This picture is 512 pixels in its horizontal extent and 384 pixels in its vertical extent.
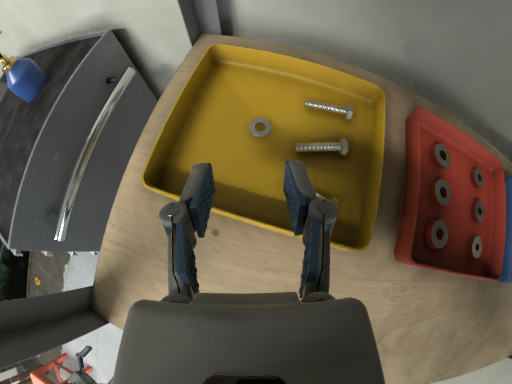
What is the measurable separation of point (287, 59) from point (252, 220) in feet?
0.64

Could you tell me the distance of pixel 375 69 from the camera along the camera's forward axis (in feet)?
0.94

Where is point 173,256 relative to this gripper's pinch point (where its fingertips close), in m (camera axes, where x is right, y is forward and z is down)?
(-0.029, -0.055, 0.028)

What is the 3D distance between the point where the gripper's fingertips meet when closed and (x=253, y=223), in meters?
0.06

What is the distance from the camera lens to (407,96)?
25.5 cm

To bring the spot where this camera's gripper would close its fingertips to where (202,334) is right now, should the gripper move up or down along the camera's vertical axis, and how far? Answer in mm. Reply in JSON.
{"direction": "down", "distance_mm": 38}

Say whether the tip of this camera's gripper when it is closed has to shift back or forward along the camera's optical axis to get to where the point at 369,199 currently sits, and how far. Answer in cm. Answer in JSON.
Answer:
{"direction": "forward", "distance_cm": 6.7}

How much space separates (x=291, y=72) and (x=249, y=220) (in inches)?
7.78

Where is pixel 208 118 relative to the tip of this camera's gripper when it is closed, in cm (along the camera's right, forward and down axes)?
(-5.1, 10.6, -8.4)

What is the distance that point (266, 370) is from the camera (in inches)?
1.49

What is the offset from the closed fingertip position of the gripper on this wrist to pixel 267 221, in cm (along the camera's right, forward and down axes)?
(1.6, 7.9, 3.2)

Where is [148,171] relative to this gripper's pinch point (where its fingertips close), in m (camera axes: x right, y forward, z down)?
(-0.104, 0.065, -0.018)

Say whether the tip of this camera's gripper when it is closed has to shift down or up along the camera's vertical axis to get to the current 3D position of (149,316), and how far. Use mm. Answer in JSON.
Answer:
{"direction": "down", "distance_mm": 36}

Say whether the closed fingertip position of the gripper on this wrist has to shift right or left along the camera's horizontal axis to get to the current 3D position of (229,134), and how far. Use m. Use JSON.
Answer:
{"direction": "left", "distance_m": 0.025}

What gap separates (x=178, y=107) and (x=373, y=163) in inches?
8.83

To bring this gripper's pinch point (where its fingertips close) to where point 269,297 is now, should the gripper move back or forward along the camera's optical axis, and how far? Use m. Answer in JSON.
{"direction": "back", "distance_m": 0.077}

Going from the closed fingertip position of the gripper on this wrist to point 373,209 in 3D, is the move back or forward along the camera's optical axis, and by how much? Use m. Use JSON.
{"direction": "forward", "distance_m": 0.052}

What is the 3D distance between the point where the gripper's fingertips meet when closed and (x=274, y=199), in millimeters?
88

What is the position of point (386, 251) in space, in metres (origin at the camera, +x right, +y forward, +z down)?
(0.148, 0.209, 0.067)

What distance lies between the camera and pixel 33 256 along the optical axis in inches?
43.11
